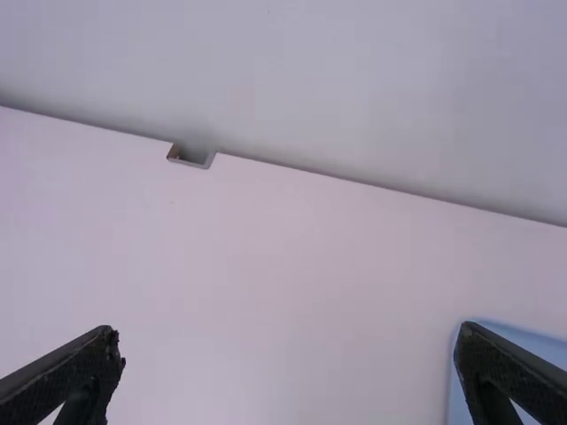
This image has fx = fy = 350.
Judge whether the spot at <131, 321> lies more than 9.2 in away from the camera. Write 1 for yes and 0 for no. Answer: 1
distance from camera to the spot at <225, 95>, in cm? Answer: approx. 41.4 cm
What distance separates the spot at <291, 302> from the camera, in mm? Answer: approx. 381 mm
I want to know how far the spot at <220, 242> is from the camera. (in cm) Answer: approx. 41.8 cm
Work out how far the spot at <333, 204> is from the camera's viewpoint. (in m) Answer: approx. 0.440 m
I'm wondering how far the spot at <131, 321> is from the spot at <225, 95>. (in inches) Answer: approx. 11.0 in
